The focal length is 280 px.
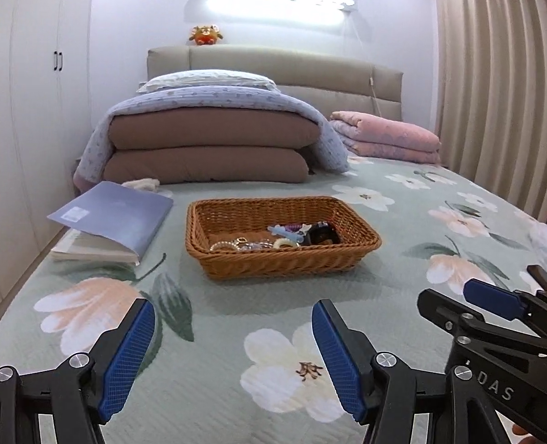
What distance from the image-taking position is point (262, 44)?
69.71 inches

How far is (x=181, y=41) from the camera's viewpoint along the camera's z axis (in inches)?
64.86

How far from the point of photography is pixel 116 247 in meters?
0.415

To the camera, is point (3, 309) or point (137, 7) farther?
point (137, 7)

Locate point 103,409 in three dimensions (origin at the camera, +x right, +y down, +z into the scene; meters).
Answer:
(-0.046, 0.054, 0.056)

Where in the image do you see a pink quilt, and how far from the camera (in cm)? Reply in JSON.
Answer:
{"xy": [387, 135], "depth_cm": 141.2}

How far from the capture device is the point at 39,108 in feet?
3.344

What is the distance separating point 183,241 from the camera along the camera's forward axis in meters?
0.484

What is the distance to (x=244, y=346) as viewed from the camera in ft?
0.952

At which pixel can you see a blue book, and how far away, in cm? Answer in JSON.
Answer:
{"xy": [114, 219], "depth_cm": 44.4}

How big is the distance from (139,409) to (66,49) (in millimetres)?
1997

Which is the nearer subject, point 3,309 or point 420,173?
point 3,309

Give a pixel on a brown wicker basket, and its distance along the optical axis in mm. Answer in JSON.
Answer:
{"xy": [278, 266], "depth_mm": 394}

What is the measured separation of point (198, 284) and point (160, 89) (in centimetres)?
117.8

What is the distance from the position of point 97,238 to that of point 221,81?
108.9 centimetres

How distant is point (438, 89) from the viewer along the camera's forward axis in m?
2.032

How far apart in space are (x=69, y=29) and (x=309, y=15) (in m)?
1.712

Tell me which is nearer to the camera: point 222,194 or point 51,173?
point 222,194

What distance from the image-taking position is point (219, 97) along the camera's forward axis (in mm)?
734

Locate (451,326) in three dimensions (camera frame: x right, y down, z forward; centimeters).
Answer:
(10.4, 5.8, 13.0)
